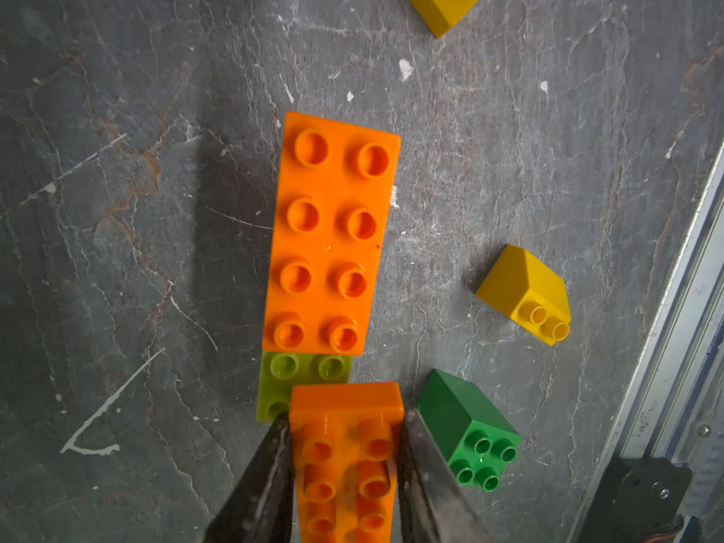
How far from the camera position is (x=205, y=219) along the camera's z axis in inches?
5.05

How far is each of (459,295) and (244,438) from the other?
0.443ft

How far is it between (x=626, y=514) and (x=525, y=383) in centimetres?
14.0

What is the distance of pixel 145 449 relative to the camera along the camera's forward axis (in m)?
0.149

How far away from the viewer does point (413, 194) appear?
0.486 feet

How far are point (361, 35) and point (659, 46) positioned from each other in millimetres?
156

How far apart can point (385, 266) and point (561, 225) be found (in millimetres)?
102

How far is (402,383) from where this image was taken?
17.6 centimetres

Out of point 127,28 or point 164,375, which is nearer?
point 127,28

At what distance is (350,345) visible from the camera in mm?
86

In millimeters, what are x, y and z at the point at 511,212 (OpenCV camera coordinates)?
(78, -29, 164)

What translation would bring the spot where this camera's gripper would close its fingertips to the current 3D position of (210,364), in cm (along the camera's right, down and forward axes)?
(-6.9, -0.4, 4.9)

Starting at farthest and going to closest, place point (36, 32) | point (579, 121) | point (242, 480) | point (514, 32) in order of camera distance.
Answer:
point (579, 121)
point (514, 32)
point (36, 32)
point (242, 480)

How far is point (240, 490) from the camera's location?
64mm

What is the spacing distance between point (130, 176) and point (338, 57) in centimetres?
9.8

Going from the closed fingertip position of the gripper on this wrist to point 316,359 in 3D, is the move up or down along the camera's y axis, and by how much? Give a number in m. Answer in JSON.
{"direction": "up", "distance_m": 0.021}

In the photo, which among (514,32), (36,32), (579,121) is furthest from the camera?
(579,121)

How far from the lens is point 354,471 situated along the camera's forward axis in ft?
0.285

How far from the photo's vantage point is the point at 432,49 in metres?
0.133

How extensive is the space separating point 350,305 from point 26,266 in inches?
5.43

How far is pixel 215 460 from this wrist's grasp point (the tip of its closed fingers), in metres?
0.107

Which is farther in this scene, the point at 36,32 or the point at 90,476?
the point at 90,476

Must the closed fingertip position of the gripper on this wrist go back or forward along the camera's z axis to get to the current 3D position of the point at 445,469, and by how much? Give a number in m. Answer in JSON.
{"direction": "back", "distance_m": 0.025}

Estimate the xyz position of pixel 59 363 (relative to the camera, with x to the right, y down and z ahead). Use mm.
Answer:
(-135, 38, 129)

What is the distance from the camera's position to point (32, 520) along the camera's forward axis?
145mm

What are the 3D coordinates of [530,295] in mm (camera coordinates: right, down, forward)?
(76, 10, 143)

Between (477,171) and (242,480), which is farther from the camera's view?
(477,171)
